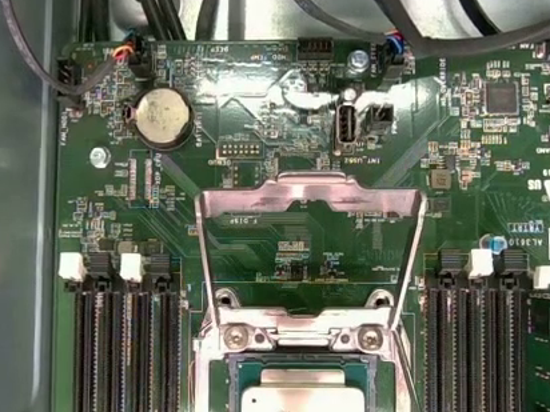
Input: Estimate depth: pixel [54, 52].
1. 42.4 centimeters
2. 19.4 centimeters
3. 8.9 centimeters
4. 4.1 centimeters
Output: 2
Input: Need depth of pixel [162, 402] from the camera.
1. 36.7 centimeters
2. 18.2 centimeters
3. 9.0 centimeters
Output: 2
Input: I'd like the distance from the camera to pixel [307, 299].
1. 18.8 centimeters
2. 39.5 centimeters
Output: 1
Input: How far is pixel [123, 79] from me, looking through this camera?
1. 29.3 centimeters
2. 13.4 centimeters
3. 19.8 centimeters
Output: 3
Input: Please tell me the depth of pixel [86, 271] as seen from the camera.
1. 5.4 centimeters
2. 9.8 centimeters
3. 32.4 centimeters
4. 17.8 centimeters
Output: 4
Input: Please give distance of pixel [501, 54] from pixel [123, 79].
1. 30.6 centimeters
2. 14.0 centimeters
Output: 2
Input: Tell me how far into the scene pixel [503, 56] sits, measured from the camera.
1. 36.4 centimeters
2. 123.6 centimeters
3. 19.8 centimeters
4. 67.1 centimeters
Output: 3
